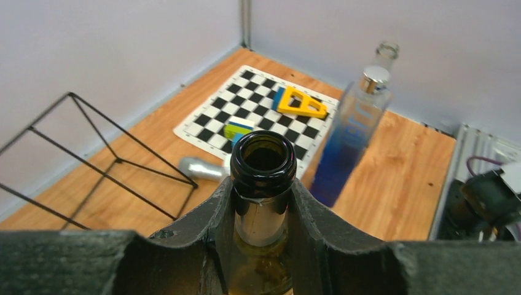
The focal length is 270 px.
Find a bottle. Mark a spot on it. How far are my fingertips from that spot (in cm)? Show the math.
Where the fingertips would meet: at (262, 181), depth ≈ 14.9 cm
Bottle: at (366, 98), depth ≈ 34.6 cm
Forward = object depth − fingertip depth = 34.6 − 14.9 = 19.7 cm
Right of the fingertips ≈ 13.3 cm
Down from the fingertips ≈ -8.5 cm
Straight-line distance = √(forward² + right² + down²) = √(19.7² + 13.3² + (-8.5)²) = 25.2 cm
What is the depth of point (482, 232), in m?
0.513
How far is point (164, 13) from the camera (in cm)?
63.8
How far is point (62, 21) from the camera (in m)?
0.471
